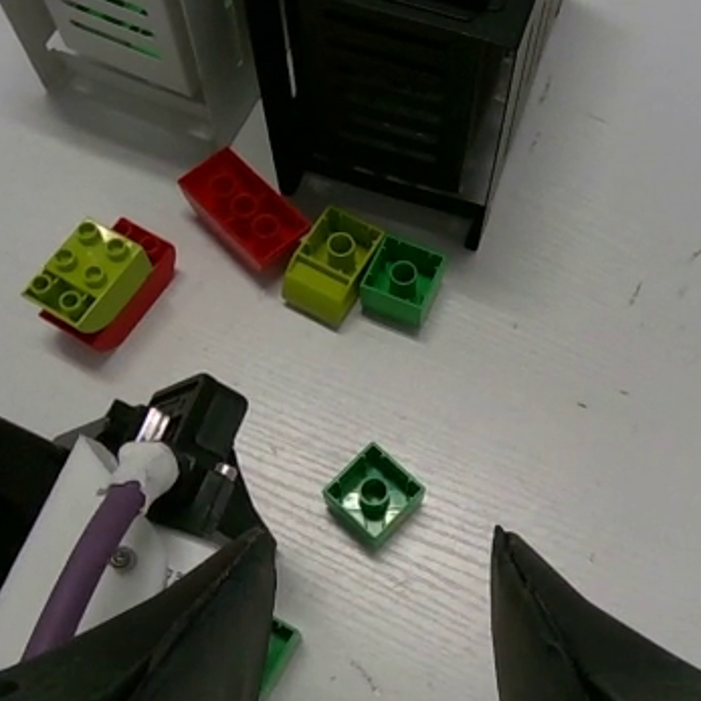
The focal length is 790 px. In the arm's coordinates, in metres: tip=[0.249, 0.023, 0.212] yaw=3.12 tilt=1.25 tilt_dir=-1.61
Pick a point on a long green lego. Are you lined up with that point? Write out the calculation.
Long green lego: pixel (330, 259)
Going straight down, the gripper lands at: (375, 667)
Error right in the image ≈ -0.027 m
Error up in the image ≈ 0.187 m
Image right, in the arm's axes = (cos(yaw), sin(yaw)) = (cos(3.12), sin(3.12)) = (-1.000, 0.022)
Image up, in the arm's axes = (-sin(yaw), cos(yaw)) = (-0.022, -1.000)
Move = error right × image right + error up × image up = -0.027 × (-1.000, 0.022) + 0.187 × (-0.022, -1.000) = (0.023, -0.188) m
New position = tip + move = (0.249, 0.023) + (0.023, -0.188) = (0.272, -0.165) m
Length of the move = √(0.023² + (-0.188)²) = 0.189 m
Lined up (within 0.02 m)? 0.189 ≥ 0.02, so no
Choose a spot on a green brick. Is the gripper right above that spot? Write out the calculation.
Green brick: pixel (97, 269)
Going straight down, the gripper lands at: (375, 667)
Error right in the image ≈ -0.128 m
Error up in the image ≈ 0.165 m
Image right, in the arm's axes = (cos(yaw), sin(yaw)) = (cos(3.12), sin(3.12)) = (-1.000, 0.022)
Image up, in the arm's axes = (-sin(yaw), cos(yaw)) = (-0.022, -1.000)
Move = error right × image right + error up × image up = -0.128 × (-1.000, 0.022) + 0.165 × (-0.022, -1.000) = (0.124, -0.168) m
New position = tip + move = (0.249, 0.023) + (0.124, -0.168) = (0.373, -0.145) m
Length of the move = √(0.124² + (-0.168)²) = 0.209 m
Lined up (within 0.02 m)? 0.209 ≥ 0.02, so no
